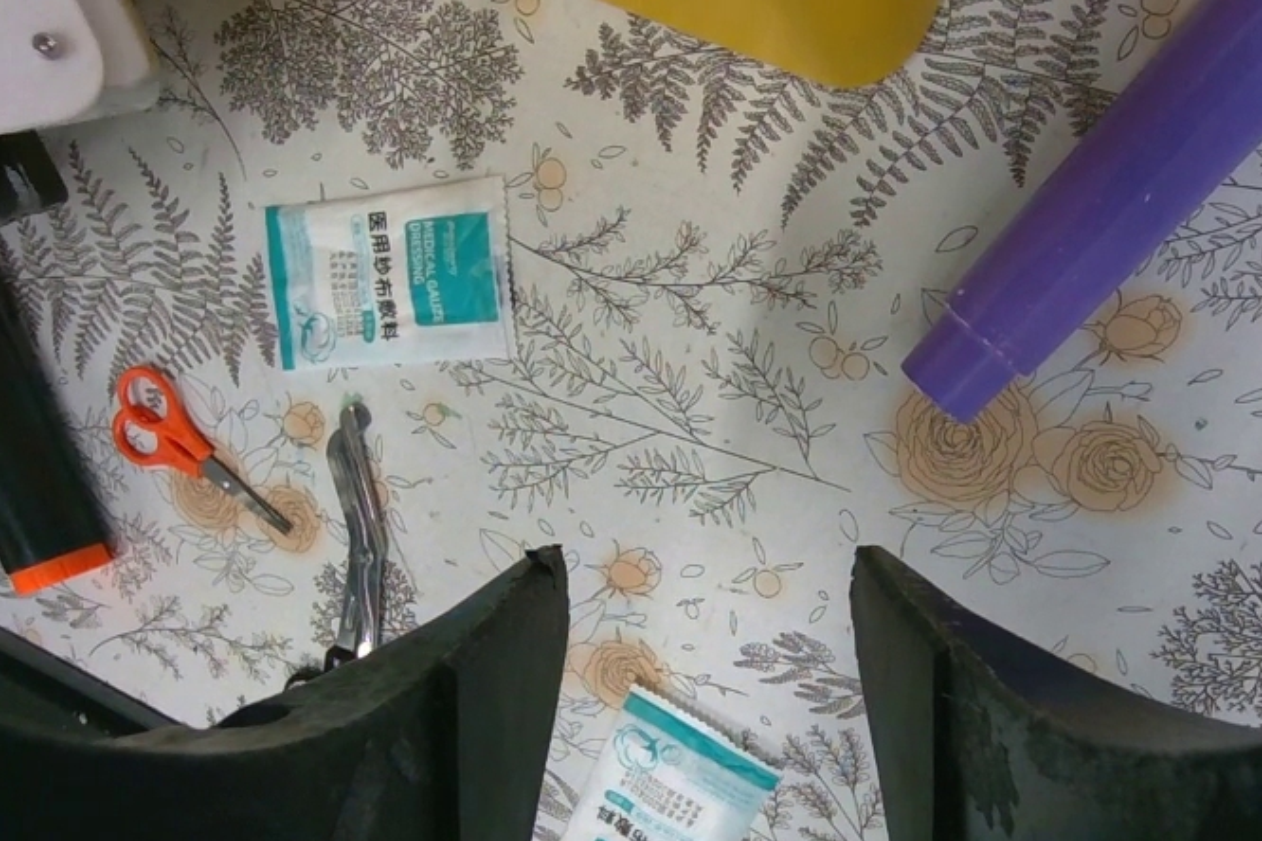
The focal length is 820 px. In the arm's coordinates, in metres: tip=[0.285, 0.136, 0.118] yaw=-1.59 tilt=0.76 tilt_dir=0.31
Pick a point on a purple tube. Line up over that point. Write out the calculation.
Purple tube: pixel (1135, 188)
Going straight down, the gripper lands at: (816, 461)
Offset right in the image ≈ 0.081 m
Offset up in the image ≈ 0.075 m
Image right, in the arm's axes = (cos(yaw), sin(yaw)) = (cos(-1.59), sin(-1.59)) = (-0.019, -1.000)
Image up, in the arm's axes = (-sin(yaw), cos(yaw)) = (1.000, -0.019)
Move = offset right × image right + offset up × image up = 0.081 × (-0.019, -1.000) + 0.075 × (1.000, -0.019) = (0.073, -0.082) m
Target = tip + move = (0.285, 0.136) + (0.073, -0.082) = (0.358, 0.054) m
Length of the move = √(0.073² + (-0.082)²) = 0.110 m
Lined up before moving (within 0.02 m)? 0.110 ≥ 0.02, so no
